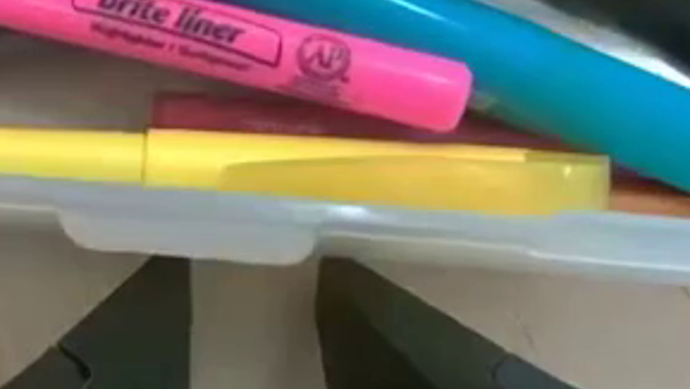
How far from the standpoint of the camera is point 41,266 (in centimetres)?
10.5

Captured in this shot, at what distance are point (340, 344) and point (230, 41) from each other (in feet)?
0.128

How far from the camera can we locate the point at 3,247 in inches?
4.10

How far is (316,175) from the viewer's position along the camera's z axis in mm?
100

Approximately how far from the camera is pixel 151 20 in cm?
9.1

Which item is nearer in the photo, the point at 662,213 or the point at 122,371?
the point at 122,371

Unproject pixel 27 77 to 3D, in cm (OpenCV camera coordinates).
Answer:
(-4.8, -1.8, 11.1)

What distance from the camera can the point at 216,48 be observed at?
0.304 ft

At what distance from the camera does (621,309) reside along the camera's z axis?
0.124 meters

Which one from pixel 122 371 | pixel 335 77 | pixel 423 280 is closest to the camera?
pixel 122 371

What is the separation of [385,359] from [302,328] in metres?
0.030

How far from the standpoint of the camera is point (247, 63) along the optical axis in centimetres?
9.4

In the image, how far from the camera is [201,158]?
0.097 meters

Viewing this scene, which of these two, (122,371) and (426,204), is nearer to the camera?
(122,371)

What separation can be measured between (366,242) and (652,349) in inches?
1.86

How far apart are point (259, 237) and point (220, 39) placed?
2.6 cm

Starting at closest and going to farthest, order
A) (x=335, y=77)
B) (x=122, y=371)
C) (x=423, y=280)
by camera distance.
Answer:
(x=122, y=371) → (x=335, y=77) → (x=423, y=280)

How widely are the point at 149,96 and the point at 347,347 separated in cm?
4.7

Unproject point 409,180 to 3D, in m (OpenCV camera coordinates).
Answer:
(0.008, -0.002, 0.102)

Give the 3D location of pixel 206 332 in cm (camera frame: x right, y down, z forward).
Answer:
(-1.9, 1.9, 10.8)

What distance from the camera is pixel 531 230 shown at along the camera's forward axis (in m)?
0.107

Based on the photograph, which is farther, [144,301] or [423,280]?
[423,280]
